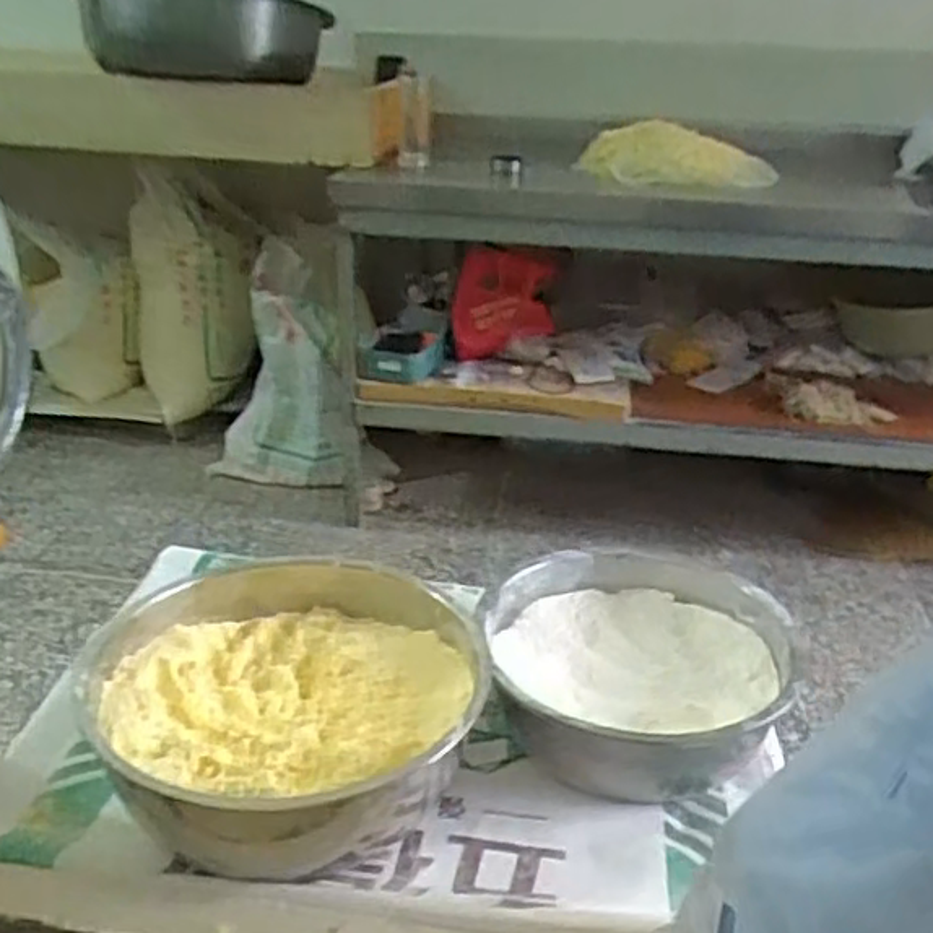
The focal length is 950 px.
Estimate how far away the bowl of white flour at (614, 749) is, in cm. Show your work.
Edges: (493, 674), (801, 674)
Actual size ≈ 22.0 cm
Apparent size = 801 - 493 = 308 px
Depth = focal length × actual size / apparent size = 950 × 22.0 / 308 = 67.9 cm
